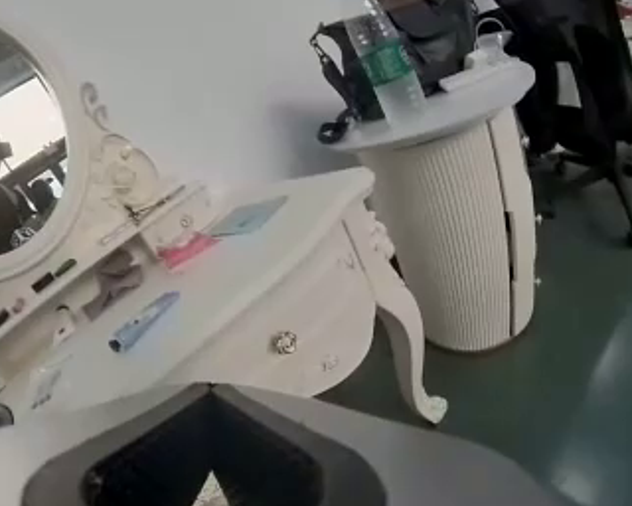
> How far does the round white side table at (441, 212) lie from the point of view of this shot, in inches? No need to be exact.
The camera is 28 inches from the round white side table at (441, 212).
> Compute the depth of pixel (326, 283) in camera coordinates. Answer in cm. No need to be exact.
42 centimeters from the camera.
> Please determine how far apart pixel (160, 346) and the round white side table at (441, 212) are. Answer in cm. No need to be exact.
About 65 centimeters, straight-line.
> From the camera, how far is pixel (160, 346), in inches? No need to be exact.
I'd estimate 11 inches.
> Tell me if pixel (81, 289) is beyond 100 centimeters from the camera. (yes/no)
no
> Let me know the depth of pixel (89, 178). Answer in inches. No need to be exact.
Close to 19 inches.
